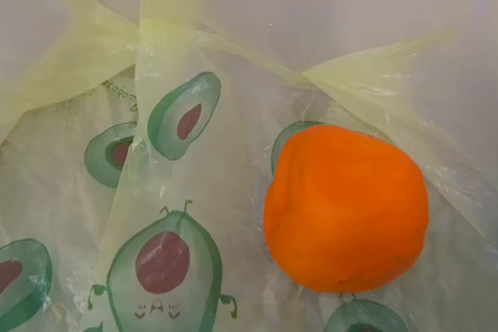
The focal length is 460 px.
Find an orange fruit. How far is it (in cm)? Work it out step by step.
Pixel: (348, 194)
Endpoints: (268, 194), (425, 233)
Span in pixels = √((425 - 268)² + (233 - 194)²) = 162 px
Actual span ≈ 7.2 cm
Distance from the camera = focal length × actual span / span in pixels = 460 × 7.2 / 162 = 20.4 cm
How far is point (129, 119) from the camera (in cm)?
28.2
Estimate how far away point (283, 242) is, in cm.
22.0
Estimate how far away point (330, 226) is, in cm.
20.1
